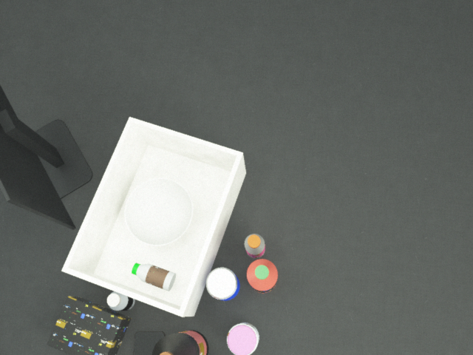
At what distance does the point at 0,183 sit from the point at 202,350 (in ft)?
1.820

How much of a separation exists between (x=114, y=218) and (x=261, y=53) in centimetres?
63.4

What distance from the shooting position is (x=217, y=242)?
119.2 cm

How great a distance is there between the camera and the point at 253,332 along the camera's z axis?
41.12 inches

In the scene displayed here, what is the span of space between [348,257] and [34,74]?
1056 millimetres

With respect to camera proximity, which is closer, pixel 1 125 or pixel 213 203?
pixel 1 125

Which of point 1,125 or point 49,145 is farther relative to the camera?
point 49,145

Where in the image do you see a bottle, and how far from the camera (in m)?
(255, 245), 1.097 m

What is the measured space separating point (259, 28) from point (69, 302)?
92.6 centimetres

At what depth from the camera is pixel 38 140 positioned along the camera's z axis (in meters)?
1.202

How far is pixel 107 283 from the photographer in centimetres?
106.9

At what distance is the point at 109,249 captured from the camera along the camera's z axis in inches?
49.61

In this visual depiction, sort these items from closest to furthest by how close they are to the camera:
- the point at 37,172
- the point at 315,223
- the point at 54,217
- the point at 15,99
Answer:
the point at 54,217 < the point at 37,172 < the point at 315,223 < the point at 15,99

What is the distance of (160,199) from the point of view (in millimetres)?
1283

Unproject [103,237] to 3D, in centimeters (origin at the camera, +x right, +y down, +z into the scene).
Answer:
(-34.7, 15.7, 123.0)

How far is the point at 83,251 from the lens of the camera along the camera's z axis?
1.141 meters

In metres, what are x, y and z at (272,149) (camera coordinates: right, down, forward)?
(0.099, -0.077, 1.310)

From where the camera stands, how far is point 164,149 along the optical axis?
1.315m

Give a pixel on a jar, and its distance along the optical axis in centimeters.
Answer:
[242,339], 104.1 centimeters
